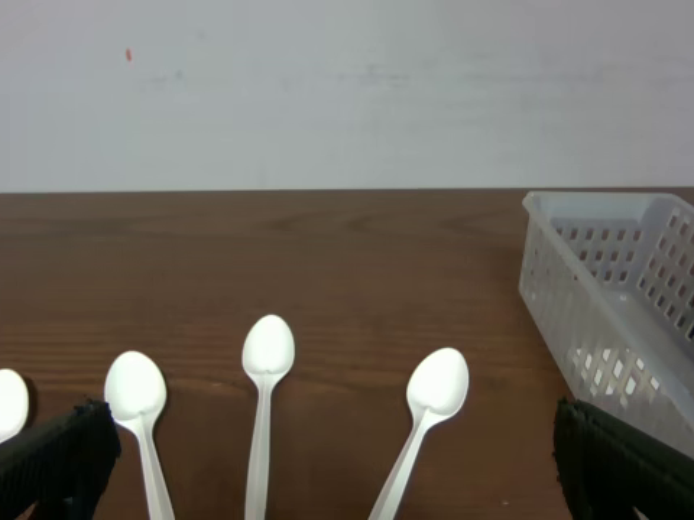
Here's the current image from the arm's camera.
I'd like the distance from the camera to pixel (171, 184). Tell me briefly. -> The range from the camera to pixel (171, 184) is 604 mm.
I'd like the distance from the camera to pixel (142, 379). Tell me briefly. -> The range from the camera to pixel (142, 379) is 311 mm.
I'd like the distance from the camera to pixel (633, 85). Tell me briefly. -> The range from the camera to pixel (633, 85) is 568 mm.
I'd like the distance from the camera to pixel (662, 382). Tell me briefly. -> The range from the camera to pixel (662, 382) is 224 mm.
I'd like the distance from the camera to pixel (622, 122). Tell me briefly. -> The range from the camera to pixel (622, 122) is 592 mm.
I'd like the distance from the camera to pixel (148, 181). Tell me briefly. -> The range from the camera to pixel (148, 181) is 600 mm.
